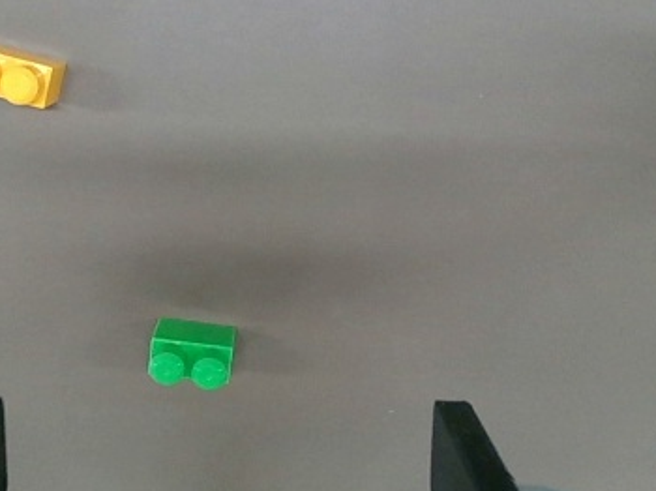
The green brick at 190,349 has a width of 6.1 cm.
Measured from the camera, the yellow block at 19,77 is 50.5 cm away.
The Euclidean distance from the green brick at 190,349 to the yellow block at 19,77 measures 23.7 cm.
